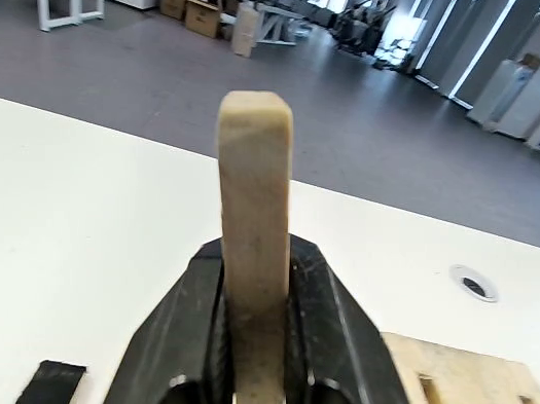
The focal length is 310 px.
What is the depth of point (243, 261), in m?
0.063
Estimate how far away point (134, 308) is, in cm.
23.0
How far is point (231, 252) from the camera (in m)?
0.062
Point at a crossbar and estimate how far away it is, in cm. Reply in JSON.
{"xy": [255, 171], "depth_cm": 5.8}
